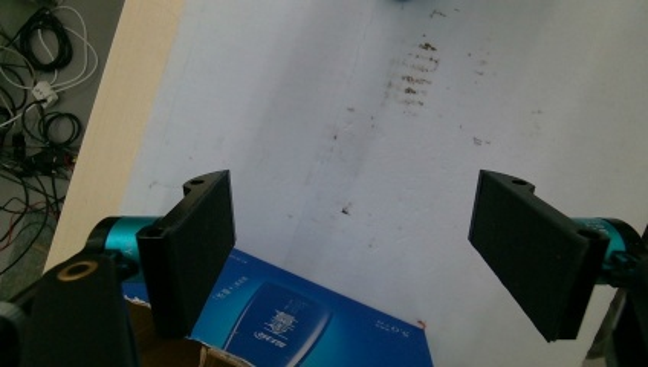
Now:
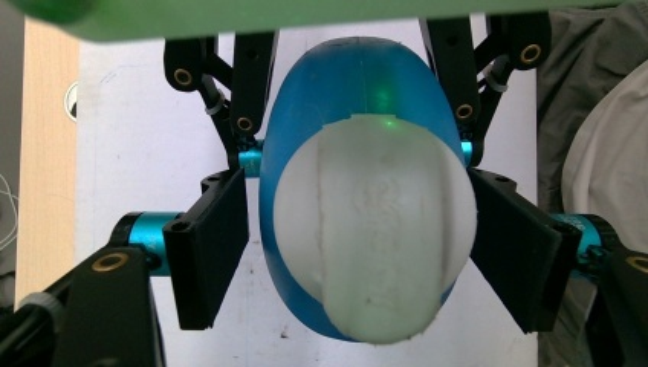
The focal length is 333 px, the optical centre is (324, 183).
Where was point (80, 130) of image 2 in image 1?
out of view
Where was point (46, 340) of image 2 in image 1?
on the gripper
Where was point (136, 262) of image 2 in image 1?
on the gripper
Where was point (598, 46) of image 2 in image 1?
out of view
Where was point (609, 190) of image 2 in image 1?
out of view
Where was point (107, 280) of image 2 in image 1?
on the gripper
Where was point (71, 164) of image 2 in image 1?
out of view
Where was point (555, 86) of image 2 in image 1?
out of view
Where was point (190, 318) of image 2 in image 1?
on the gripper
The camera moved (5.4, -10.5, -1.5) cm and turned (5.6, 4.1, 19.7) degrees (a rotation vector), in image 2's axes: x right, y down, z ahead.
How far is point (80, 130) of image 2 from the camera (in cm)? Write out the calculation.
Match in image 1: out of view, so can't triangulate
Depth by eye: about 37.7 cm
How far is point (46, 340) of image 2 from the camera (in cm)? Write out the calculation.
Match in image 1: it moves with the camera, so can't triangulate
Depth by eye: about 5.9 cm
